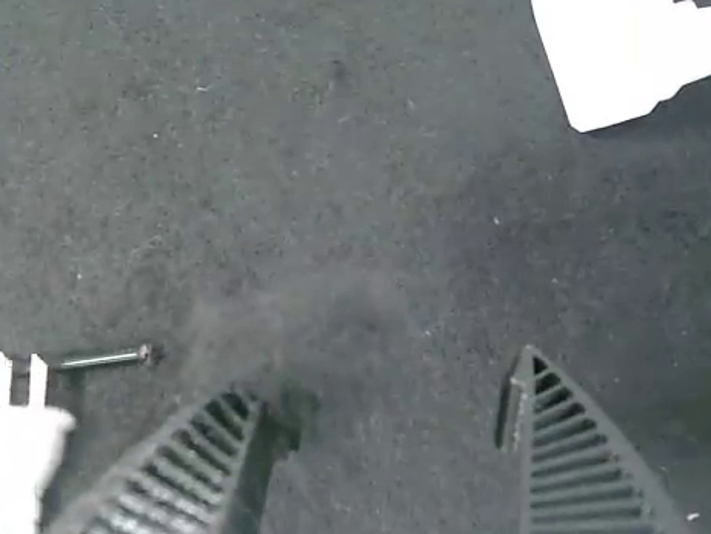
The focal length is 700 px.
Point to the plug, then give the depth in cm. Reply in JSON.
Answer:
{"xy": [19, 454], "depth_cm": 20.4}

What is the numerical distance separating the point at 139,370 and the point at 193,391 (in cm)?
1.9

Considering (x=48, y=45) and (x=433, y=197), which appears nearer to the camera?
(x=433, y=197)

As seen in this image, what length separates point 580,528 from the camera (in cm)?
9.1

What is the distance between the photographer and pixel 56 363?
207mm

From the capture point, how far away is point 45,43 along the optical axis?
0.756 ft

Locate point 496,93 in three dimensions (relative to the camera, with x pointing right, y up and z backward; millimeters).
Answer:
(37, 46, -187)

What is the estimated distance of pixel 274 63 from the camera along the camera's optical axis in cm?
20.8

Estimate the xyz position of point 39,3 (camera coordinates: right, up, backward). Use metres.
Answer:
(-0.105, 0.087, -0.234)

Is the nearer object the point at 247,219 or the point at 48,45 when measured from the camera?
the point at 247,219

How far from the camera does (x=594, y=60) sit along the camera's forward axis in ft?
0.559

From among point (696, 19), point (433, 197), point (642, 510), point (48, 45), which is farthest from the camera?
point (48, 45)

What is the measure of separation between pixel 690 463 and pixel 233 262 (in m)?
0.126

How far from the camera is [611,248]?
6.75 inches

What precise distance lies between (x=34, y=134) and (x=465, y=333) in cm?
15.2

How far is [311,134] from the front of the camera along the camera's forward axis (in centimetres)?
20.0

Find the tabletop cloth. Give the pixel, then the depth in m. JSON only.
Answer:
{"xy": [374, 154], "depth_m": 0.193}

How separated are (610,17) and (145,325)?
147 mm

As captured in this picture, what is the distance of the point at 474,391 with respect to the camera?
174 mm
